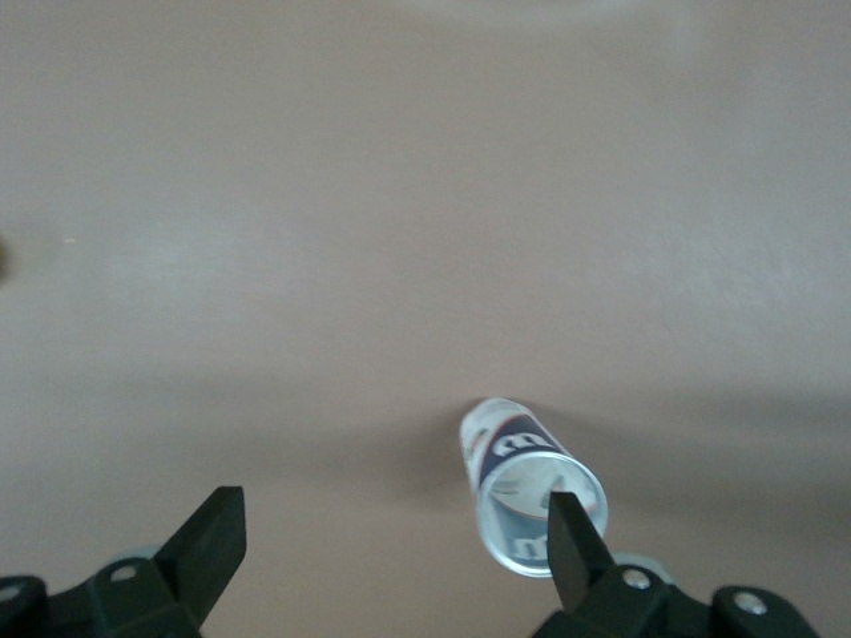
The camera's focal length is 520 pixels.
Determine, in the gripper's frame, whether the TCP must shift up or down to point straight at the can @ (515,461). down
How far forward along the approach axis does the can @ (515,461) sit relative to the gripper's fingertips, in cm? 15.8 centimeters
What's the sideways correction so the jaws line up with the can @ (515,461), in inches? right 2.5 inches
